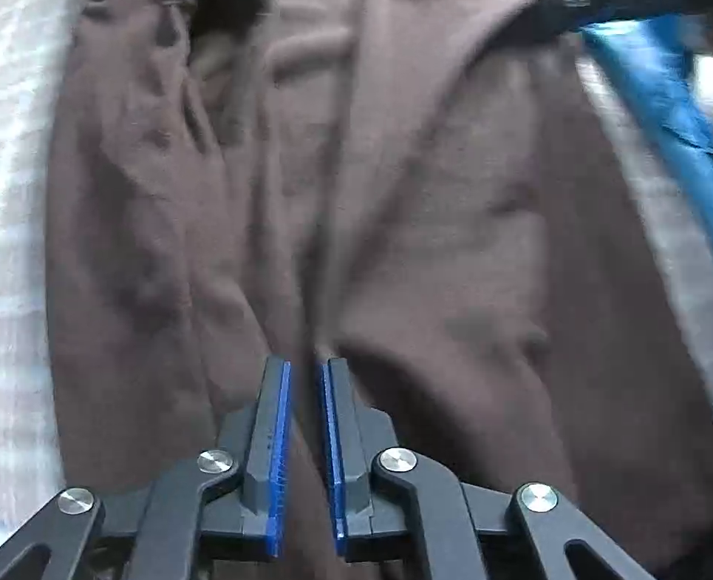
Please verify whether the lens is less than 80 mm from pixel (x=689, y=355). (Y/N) N
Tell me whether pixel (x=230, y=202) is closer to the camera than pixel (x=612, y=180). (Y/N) Y
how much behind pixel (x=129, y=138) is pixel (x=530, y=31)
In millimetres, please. Depth difference is 63 mm.
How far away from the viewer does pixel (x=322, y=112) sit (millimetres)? Approximately 209 mm.
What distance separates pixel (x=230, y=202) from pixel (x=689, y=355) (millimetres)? I'd say 247 mm.
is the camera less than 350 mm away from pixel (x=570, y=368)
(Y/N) Y
